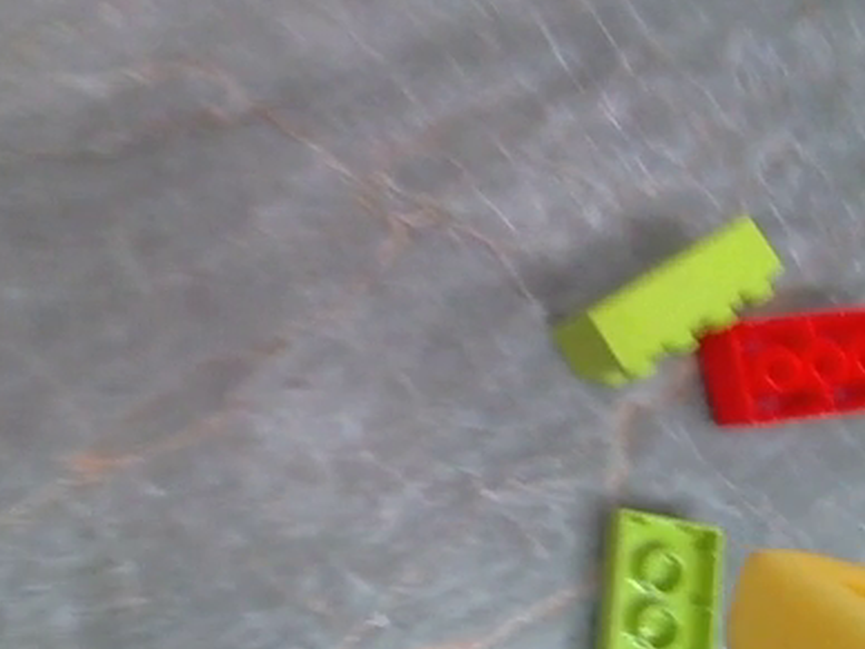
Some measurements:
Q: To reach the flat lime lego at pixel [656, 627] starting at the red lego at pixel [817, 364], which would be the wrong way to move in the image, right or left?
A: right
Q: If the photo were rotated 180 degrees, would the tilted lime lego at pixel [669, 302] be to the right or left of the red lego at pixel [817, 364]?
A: right
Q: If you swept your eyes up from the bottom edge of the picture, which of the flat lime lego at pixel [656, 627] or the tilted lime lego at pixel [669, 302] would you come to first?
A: the flat lime lego
